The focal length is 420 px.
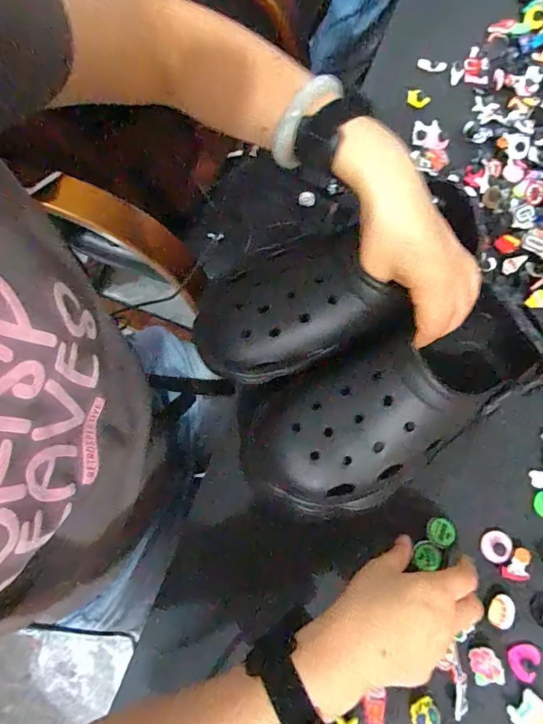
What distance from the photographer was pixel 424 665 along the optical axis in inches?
11.23

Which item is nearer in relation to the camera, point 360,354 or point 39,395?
point 39,395

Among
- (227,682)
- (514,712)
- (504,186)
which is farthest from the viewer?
(504,186)

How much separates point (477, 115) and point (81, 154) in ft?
1.466

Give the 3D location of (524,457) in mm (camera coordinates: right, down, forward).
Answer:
(243, 91, 400)

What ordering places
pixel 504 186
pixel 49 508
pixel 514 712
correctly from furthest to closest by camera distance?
pixel 504 186
pixel 514 712
pixel 49 508

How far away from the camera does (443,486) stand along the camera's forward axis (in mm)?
398

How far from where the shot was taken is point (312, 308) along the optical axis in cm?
34.7

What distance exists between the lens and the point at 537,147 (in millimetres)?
474

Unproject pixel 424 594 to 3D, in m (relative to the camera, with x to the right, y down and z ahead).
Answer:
(0.108, 0.164, 0.294)

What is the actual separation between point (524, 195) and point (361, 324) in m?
0.289

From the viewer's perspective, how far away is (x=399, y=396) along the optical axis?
314 millimetres

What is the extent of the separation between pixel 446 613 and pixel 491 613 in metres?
0.100

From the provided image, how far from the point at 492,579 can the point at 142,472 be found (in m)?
0.346

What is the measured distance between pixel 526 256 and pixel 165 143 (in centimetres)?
38.1

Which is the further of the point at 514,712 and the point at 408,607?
the point at 514,712

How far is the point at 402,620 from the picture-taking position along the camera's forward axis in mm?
281

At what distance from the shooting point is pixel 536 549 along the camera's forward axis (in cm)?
37.9

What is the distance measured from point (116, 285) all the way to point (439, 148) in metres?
0.394

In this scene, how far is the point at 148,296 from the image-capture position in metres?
0.365

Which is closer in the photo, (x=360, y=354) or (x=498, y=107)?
(x=360, y=354)

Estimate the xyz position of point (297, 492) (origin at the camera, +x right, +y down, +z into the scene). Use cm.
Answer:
(2.1, 10.4, 33.0)

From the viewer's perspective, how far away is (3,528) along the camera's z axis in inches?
10.08
